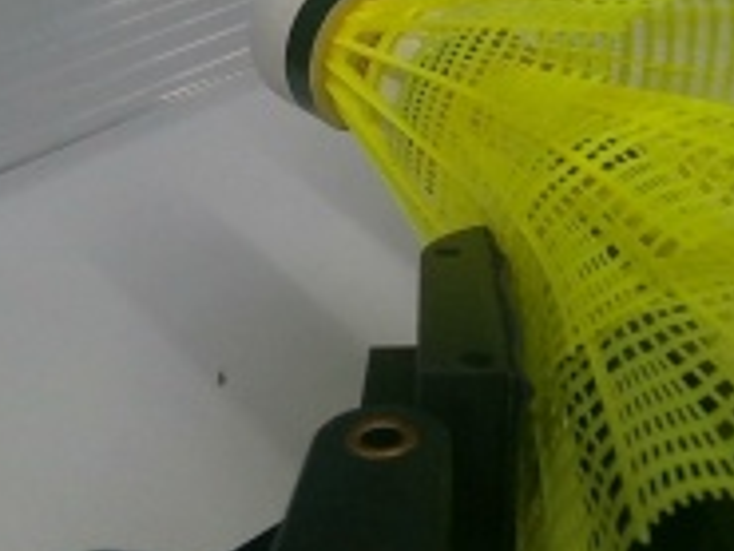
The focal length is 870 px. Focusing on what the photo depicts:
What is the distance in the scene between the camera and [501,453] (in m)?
0.076

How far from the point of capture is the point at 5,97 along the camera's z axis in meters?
0.233

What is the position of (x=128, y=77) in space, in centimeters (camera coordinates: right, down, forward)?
(-6.3, -5.4, 23.8)

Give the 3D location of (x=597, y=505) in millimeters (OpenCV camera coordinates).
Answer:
(19, 19, 72)

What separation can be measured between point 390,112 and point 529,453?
51 mm

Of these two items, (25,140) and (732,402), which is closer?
(732,402)

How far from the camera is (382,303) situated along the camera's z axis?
0.188 metres

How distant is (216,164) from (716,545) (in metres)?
0.172

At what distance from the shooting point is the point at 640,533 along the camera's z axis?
66 millimetres

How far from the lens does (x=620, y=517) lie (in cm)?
6.9

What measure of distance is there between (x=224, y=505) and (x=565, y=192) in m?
0.099

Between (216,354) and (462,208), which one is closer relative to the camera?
(462,208)

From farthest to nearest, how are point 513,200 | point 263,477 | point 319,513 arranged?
point 263,477
point 513,200
point 319,513

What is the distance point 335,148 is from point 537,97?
127 millimetres

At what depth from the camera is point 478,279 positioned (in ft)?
0.283

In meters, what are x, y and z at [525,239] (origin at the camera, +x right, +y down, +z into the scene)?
(0.016, -0.004, 0.087)

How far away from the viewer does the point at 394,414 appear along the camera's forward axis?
73 mm

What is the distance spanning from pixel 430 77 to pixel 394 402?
44mm

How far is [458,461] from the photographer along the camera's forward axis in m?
0.075

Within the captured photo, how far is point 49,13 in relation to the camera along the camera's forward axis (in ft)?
0.845

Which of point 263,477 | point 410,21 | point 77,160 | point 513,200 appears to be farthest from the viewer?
point 77,160

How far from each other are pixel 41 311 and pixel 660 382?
150 mm

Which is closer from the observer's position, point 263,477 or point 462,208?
point 462,208
